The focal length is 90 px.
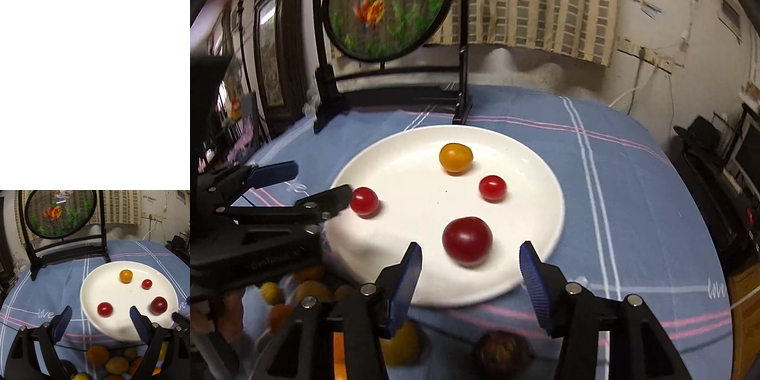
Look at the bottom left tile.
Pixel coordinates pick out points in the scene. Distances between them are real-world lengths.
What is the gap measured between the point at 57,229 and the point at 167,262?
0.491 meters

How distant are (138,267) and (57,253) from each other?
33.5 centimetres

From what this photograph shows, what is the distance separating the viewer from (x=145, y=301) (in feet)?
0.654

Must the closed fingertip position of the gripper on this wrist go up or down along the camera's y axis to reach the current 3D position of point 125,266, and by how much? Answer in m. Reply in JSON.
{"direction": "up", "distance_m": 0.094}

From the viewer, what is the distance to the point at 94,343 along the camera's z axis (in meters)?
0.150

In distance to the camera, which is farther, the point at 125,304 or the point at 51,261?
the point at 51,261

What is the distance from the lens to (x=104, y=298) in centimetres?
22.2

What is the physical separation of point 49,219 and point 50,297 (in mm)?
292

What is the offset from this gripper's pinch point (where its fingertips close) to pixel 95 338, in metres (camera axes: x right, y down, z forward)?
(-0.009, 0.076, 0.027)

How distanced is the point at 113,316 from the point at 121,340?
0.067 meters

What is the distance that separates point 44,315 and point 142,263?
1.227ft

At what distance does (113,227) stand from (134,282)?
85.7 cm

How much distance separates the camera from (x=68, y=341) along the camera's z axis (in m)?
0.150

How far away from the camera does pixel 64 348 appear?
137 millimetres

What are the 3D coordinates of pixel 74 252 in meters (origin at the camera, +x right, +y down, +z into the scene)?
(-0.090, -0.139, 0.361)

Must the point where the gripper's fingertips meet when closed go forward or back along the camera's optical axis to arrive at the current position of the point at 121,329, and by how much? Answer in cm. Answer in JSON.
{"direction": "forward", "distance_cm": 2.6}

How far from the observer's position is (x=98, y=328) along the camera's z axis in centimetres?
14.1

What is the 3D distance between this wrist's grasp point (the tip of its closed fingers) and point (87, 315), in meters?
0.045

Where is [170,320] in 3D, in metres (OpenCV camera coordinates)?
(0.158, 0.077, 0.127)

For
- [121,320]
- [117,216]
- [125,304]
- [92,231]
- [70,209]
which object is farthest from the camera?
[92,231]

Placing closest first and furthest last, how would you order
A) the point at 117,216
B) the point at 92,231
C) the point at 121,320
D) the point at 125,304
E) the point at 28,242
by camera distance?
the point at 121,320
the point at 125,304
the point at 28,242
the point at 117,216
the point at 92,231

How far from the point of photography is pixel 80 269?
33.2 cm

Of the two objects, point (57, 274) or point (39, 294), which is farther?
point (57, 274)

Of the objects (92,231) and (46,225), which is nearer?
(46,225)

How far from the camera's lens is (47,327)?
68mm

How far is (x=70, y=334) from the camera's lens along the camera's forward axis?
6.57 inches

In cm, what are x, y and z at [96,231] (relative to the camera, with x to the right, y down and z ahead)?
(1.1, -58.5, 85.2)
